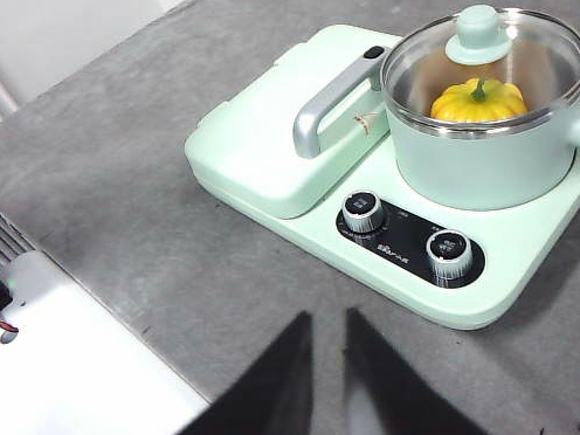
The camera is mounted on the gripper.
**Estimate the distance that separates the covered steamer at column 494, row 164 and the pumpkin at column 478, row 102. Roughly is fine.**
7 cm

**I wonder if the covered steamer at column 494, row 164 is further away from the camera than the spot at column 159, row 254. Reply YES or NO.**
NO

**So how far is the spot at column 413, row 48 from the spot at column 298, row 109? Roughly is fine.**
13 cm

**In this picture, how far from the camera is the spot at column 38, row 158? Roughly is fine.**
77 cm

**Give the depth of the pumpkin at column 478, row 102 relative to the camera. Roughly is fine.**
43 cm

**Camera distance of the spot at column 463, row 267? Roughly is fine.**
38 cm

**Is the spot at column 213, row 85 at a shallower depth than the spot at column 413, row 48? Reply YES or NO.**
NO

